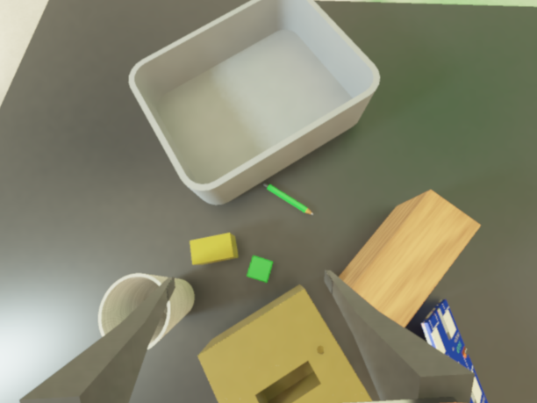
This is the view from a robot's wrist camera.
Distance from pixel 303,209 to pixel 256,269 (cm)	11.2 centimetres
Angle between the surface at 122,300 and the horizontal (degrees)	84 degrees
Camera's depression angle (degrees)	76 degrees
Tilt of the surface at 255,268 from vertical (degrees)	89 degrees
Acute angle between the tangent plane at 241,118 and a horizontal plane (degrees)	0 degrees
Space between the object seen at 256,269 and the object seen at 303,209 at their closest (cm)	8.7 centimetres
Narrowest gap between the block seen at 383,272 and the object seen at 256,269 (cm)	9.0 centimetres
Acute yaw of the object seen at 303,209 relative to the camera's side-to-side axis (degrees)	34 degrees
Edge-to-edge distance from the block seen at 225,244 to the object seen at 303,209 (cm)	8.8 centimetres
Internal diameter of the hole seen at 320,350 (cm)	0.9 centimetres
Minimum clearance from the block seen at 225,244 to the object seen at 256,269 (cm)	2.2 centimetres
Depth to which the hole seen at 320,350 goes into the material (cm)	0.4 centimetres
